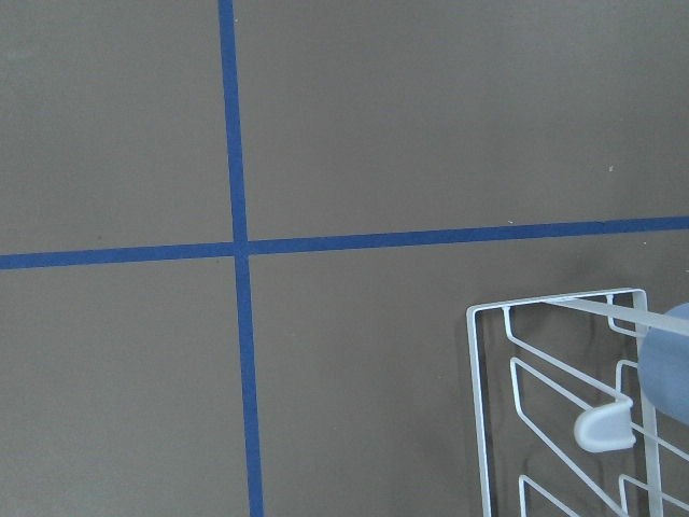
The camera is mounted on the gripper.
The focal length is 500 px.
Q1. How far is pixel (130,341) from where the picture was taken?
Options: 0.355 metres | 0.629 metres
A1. 0.355 metres

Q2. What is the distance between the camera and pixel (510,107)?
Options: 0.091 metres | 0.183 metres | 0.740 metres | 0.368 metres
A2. 0.368 metres

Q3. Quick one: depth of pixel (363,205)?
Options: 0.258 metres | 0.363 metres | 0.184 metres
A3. 0.363 metres

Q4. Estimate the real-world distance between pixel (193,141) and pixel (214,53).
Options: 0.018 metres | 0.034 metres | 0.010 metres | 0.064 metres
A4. 0.064 metres

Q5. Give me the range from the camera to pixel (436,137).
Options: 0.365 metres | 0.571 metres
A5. 0.365 metres

